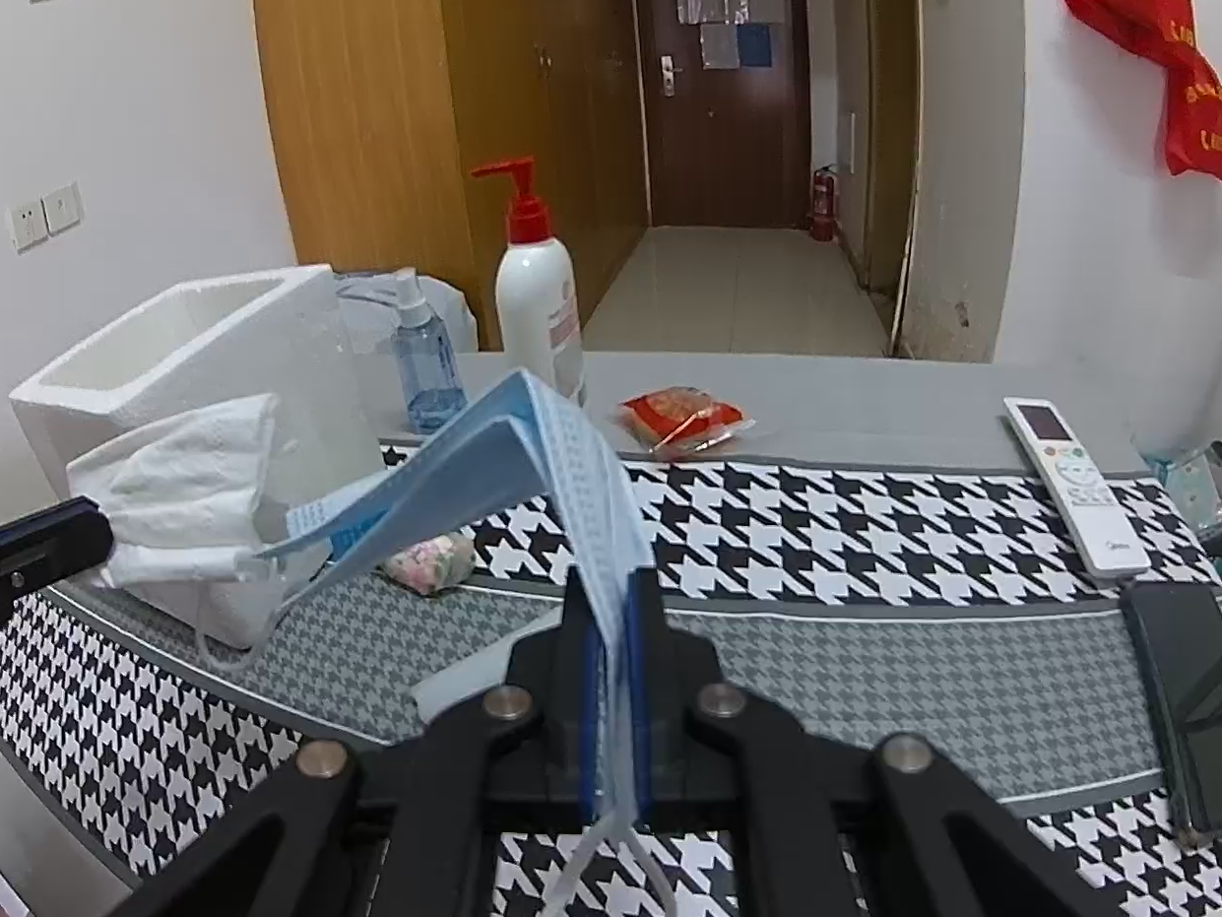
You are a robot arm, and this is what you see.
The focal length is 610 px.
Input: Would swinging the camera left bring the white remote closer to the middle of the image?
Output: no
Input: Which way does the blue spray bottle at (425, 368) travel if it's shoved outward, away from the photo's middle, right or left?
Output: left
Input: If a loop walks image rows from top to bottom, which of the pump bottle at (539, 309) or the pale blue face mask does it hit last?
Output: the pale blue face mask
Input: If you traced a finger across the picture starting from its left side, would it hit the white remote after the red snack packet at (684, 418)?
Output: yes
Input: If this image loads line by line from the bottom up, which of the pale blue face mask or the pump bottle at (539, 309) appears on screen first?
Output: the pale blue face mask
